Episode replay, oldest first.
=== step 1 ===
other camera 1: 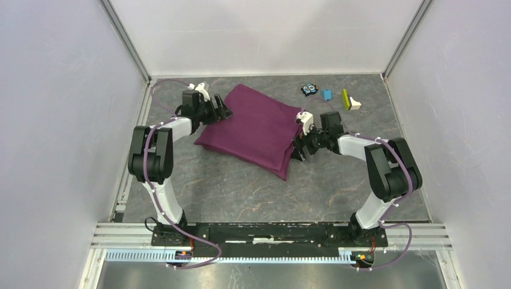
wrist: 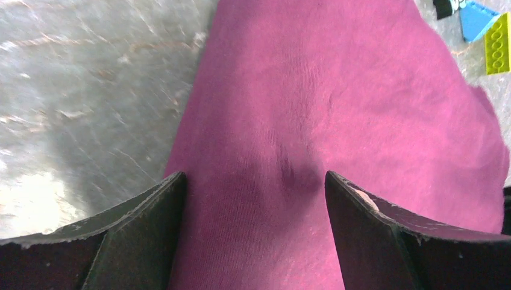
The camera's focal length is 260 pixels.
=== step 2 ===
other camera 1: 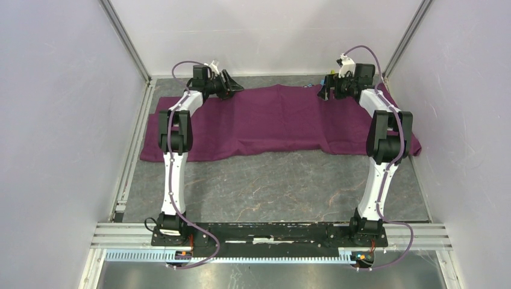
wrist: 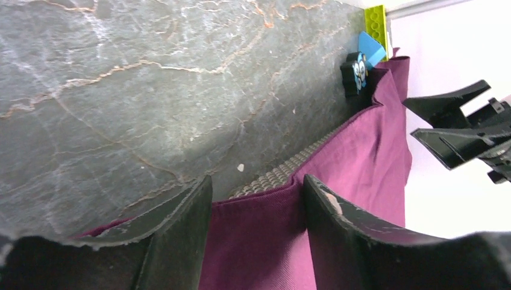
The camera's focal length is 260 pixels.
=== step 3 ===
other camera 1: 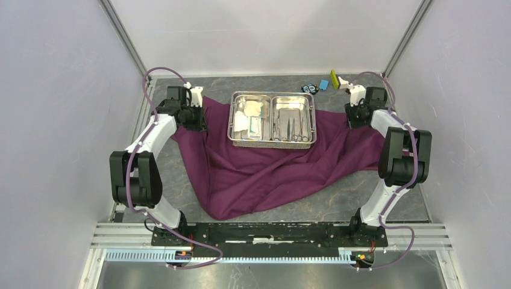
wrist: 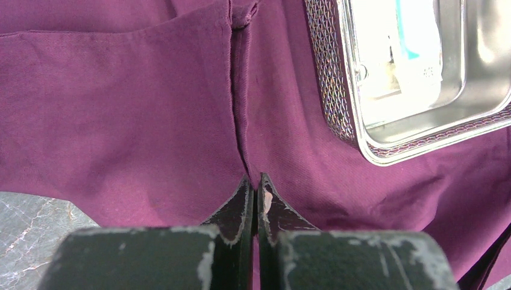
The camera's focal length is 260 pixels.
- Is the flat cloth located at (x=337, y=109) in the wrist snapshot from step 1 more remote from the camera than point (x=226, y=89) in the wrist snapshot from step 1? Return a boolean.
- True
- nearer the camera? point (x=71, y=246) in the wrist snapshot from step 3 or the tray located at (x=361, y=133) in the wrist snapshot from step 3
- Point (x=71, y=246) in the wrist snapshot from step 3.
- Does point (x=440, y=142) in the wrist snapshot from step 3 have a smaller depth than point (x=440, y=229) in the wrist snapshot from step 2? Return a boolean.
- True
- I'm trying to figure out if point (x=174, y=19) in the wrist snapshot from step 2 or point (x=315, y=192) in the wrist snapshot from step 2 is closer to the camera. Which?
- Point (x=315, y=192) in the wrist snapshot from step 2.
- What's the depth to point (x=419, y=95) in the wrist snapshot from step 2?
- About 69.5 cm.
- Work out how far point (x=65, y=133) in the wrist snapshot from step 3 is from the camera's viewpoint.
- About 20.1 cm.
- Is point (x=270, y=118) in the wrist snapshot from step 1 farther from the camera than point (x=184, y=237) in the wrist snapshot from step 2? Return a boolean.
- True
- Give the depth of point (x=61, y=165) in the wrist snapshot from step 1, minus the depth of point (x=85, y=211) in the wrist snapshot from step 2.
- 2.0 cm.
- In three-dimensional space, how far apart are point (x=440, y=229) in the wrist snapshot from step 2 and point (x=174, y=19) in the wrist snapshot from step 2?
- About 91.2 cm.
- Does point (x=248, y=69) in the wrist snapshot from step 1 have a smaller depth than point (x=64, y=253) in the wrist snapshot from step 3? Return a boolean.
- False
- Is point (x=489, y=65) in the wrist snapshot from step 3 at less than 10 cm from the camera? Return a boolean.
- False
